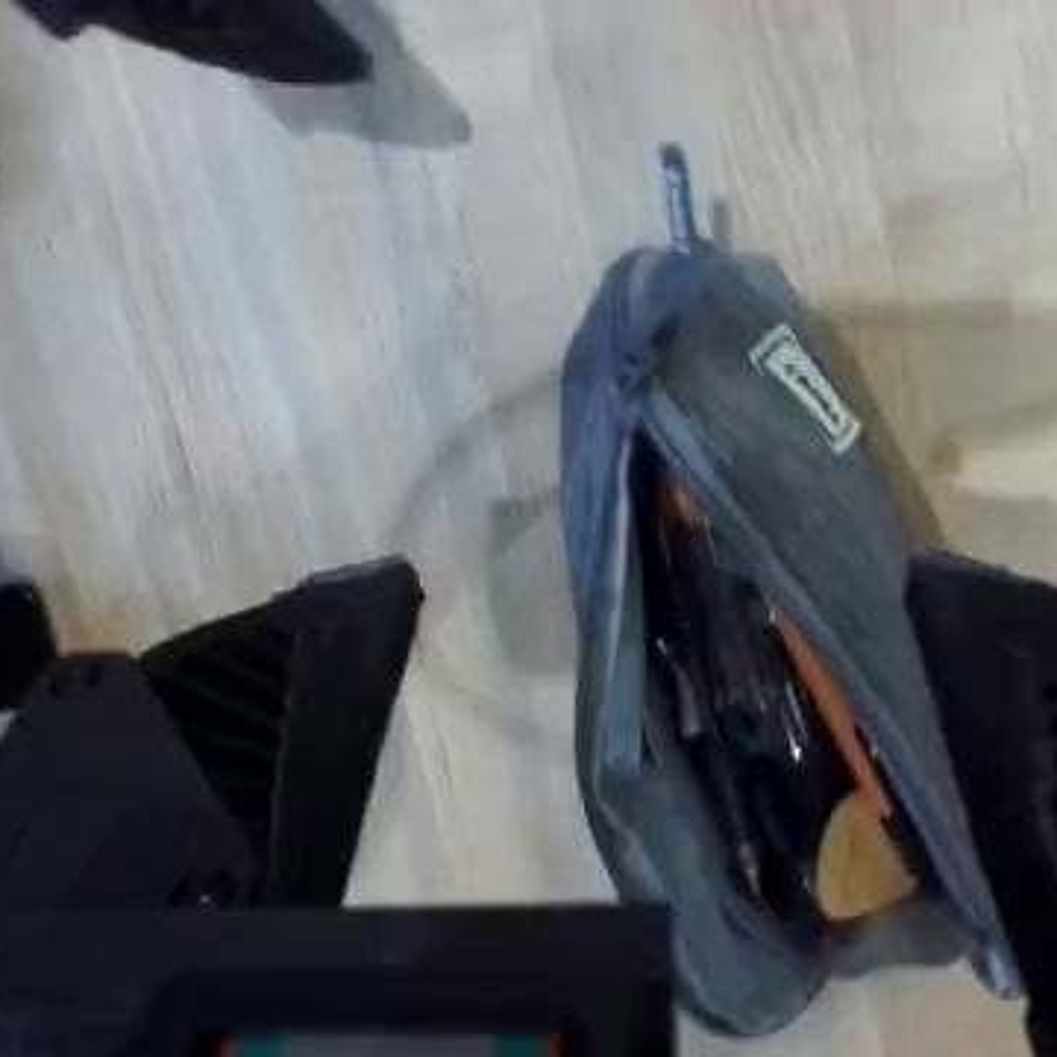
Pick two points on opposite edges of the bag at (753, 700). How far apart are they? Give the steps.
Actual size ≈ 23.1 cm
Endpoints: (643, 252), (823, 984)
Size in the image = √((823 − 643)² + (984 − 252)²) = 754 px
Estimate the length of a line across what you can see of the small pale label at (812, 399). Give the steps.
Actual size ≈ 3.8 cm
Endpoints: (765, 338), (848, 445)
Size in the image = √((848 − 765)² + (445 − 338)²) = 135 px
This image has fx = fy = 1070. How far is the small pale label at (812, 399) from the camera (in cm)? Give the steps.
Depth = focal length × actual size ÷ size in the image = 1070 × 3.8 ÷ 135 = 30.1 cm
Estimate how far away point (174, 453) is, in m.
0.37
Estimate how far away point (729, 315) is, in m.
0.30
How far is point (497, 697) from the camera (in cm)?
37.8
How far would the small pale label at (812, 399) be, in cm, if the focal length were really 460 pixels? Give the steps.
Depth = focal length × actual size ÷ size in the image = 460 × 3.8 ÷ 135 = 12.9 cm
